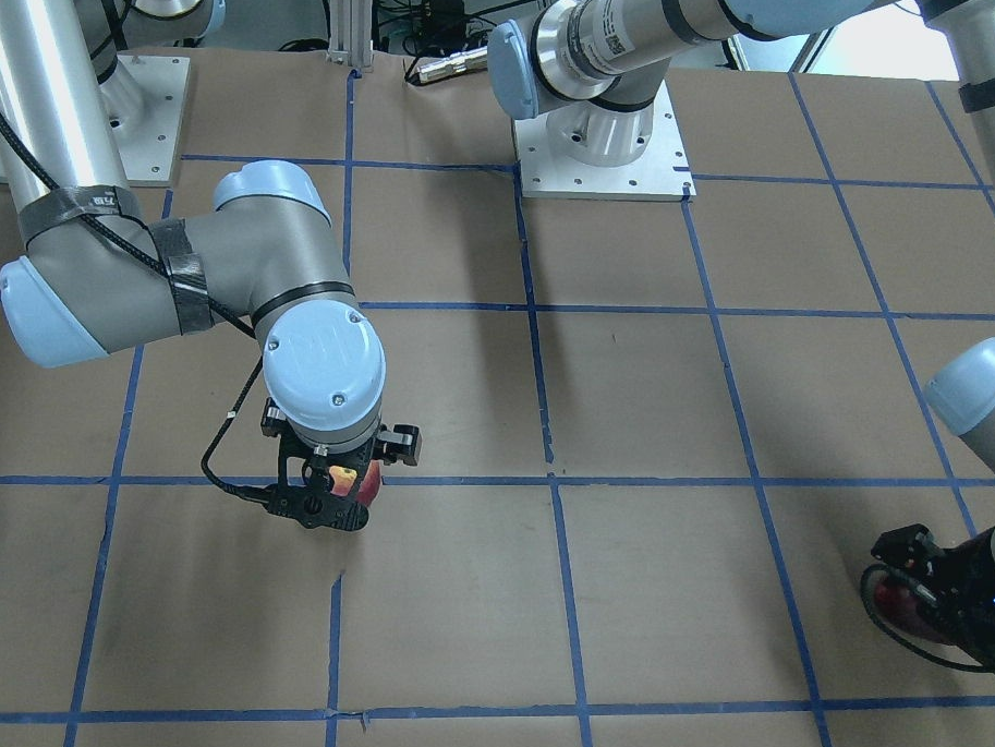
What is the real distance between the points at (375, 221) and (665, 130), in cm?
47.0
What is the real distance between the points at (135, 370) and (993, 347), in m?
0.84
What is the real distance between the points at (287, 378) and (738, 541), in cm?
60.2
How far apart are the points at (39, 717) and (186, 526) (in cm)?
21.9
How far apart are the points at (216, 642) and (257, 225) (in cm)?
45.4
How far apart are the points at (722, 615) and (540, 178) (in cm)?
61.8
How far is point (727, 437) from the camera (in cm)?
90.3
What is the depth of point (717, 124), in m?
1.16
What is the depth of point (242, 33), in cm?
226.3
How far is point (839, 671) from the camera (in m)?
0.78
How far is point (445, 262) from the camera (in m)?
1.01
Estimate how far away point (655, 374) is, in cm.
94.4
